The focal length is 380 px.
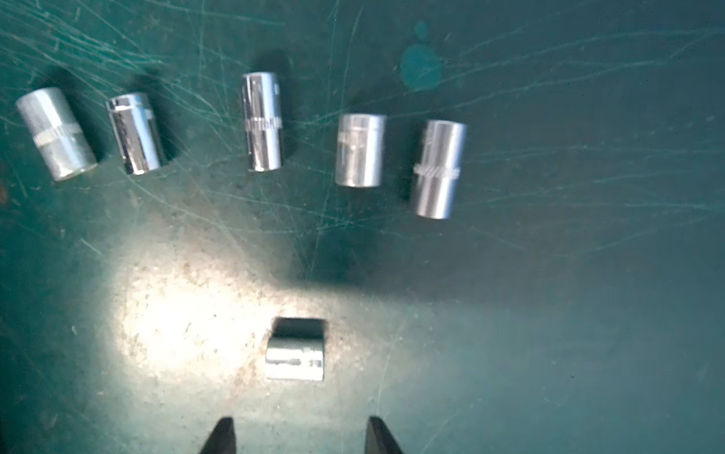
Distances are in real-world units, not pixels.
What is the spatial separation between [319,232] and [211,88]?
5.3cm

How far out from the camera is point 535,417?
0.492ft

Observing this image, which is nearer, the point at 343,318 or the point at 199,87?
the point at 199,87

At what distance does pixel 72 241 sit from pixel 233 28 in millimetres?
83

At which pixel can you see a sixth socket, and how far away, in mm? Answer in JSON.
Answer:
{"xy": [294, 357], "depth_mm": 122}

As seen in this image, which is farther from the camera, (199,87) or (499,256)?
(499,256)

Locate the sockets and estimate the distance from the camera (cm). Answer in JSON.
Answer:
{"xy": [263, 120], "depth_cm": 10.5}

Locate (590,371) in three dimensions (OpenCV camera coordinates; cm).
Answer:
(7.6, 4.6, 14.8)

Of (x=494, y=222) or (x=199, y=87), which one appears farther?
(x=494, y=222)

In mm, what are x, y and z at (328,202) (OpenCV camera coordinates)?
(-12, -7, 123)

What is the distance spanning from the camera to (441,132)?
11.2cm

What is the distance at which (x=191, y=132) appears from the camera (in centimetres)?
11.2

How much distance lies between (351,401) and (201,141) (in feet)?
0.32

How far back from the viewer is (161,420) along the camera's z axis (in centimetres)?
13.0

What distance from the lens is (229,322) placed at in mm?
126

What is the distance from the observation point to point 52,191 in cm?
10.8

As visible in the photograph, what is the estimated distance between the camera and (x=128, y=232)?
11.5 cm

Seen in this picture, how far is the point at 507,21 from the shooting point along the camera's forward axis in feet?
0.39

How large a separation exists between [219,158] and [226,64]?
0.03 metres
